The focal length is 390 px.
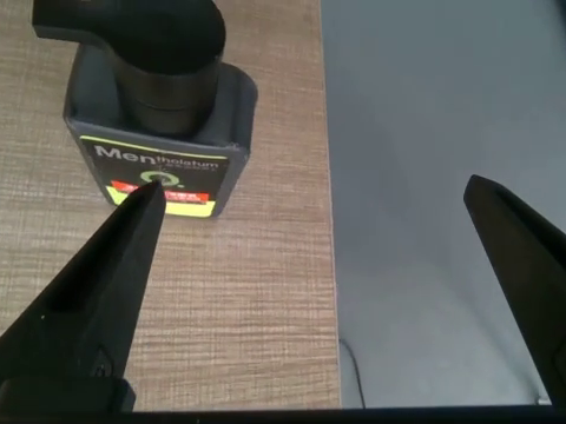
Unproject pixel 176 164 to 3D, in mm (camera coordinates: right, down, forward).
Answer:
(-42, -19, 149)

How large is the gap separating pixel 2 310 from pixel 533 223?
218 mm

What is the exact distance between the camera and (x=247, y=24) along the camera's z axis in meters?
0.267

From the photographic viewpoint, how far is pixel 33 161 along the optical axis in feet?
0.661

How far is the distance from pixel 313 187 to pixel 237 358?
11.5 centimetres

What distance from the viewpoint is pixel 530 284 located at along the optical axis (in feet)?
0.300

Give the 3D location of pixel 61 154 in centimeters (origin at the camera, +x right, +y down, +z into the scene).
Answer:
(-12.1, -3.1, 20.7)

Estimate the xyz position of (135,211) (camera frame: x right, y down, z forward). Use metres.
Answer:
(-0.039, 0.000, 0.102)

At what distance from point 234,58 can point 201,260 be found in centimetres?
13.7

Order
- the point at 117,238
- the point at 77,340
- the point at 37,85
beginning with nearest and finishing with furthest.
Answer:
the point at 77,340 < the point at 117,238 < the point at 37,85

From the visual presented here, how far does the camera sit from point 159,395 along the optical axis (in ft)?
0.632

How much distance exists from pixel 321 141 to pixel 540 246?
0.616 ft

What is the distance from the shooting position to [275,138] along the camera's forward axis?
25.1cm

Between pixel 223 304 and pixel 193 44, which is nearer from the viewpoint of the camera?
pixel 193 44

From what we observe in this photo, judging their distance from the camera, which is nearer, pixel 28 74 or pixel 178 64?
pixel 178 64

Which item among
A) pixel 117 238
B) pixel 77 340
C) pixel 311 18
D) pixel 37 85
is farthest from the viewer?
pixel 311 18

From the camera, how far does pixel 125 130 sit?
0.128 meters

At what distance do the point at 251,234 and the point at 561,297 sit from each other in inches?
6.64

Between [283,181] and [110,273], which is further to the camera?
[283,181]

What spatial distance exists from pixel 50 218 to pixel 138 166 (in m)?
0.081

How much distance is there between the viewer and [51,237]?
19.5 cm

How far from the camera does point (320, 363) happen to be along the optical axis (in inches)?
8.93

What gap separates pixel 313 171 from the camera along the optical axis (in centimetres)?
25.6
